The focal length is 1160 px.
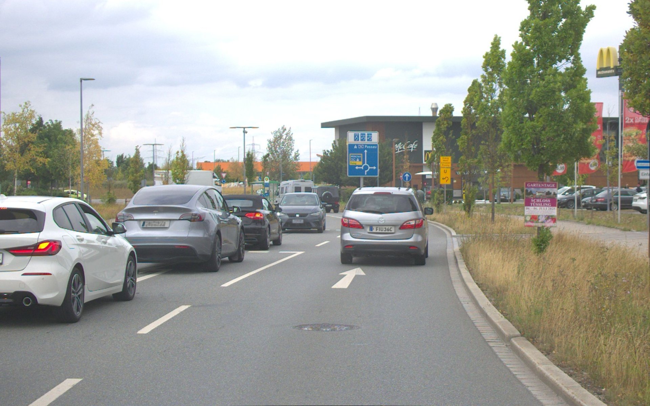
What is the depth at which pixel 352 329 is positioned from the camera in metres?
12.9

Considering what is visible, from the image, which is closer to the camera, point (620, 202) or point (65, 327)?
point (65, 327)

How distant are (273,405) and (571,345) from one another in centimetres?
289

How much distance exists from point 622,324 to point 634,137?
155 ft

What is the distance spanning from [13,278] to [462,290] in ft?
25.1

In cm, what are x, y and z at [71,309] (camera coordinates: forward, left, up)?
(1285, 278, -122)

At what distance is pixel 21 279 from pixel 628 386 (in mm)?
6862

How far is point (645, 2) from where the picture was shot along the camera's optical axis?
1098 centimetres

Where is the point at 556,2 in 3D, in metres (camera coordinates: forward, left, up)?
(21.76, -4.38, 3.66)

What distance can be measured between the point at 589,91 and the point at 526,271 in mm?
6588

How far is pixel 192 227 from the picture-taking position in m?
20.6

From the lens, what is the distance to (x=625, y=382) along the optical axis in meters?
8.36

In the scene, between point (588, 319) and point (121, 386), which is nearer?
point (121, 386)

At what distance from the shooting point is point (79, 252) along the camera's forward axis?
1291 cm

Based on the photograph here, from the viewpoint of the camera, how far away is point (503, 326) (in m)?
12.5

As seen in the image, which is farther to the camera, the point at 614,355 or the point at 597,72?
the point at 597,72

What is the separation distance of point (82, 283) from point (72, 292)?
0.30 meters

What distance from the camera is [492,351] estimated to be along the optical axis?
1111 cm

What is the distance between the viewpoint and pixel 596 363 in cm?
931

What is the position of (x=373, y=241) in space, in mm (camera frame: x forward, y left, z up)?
(22675, -986, -833)

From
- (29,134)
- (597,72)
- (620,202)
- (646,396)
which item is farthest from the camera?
(620,202)

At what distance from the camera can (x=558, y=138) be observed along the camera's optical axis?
21463 millimetres

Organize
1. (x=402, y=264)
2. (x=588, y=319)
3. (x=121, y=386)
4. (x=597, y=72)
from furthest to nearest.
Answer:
(x=402, y=264)
(x=597, y=72)
(x=588, y=319)
(x=121, y=386)
